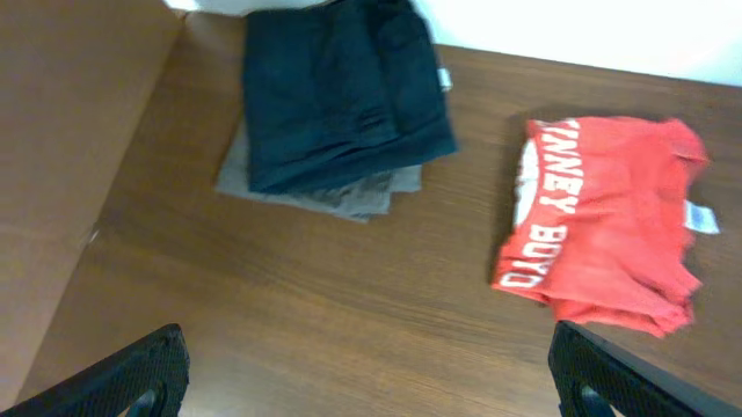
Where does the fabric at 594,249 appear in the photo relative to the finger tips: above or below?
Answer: Above
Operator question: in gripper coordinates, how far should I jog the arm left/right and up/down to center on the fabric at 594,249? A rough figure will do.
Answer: Right by 26 cm, then down by 16 cm
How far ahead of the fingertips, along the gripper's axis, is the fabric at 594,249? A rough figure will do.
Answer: 30 cm
